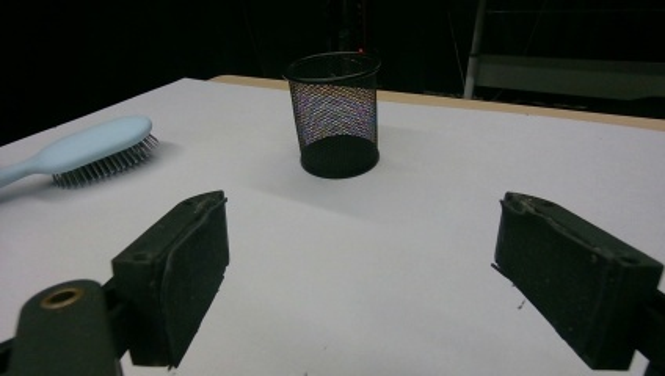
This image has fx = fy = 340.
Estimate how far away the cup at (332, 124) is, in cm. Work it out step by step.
Physical size ≈ 12.8 cm
Opposite edges: (332, 52), (332, 177)
Size in the image = 177 - 52 = 125 px
Distance from the camera = focal length * physical size / size in the image = 340 * 12.8 / 125 = 34.8 cm
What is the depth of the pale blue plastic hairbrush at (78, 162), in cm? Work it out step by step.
Physical size ≈ 5.5 cm
Opposite edges: (69, 137), (87, 183)
Size in the image = sqrt((87 - 69)^2 + (183 - 137)^2) = 49 px
Distance from the camera = focal length * physical size / size in the image = 340 * 5.5 / 49 = 38.2 cm
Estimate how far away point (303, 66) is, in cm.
33.5
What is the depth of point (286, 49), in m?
1.69
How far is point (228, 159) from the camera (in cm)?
38.2
